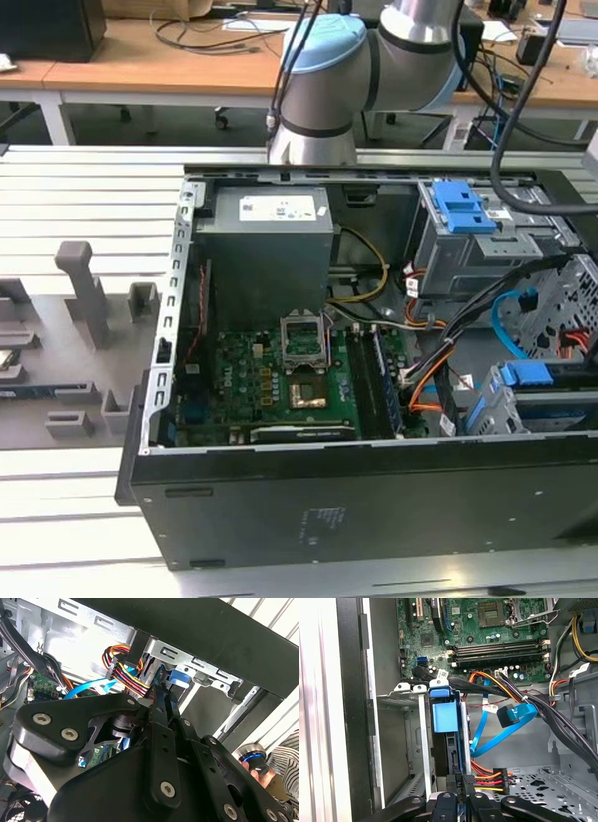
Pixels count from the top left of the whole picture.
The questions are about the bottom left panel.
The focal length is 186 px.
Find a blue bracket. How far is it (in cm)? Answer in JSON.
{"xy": [177, 677], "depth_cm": 15.0}
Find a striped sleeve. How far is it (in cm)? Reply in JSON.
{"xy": [285, 762], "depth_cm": 68.6}
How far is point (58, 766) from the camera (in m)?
0.067
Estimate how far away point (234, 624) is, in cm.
11.6
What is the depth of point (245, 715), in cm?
15.8
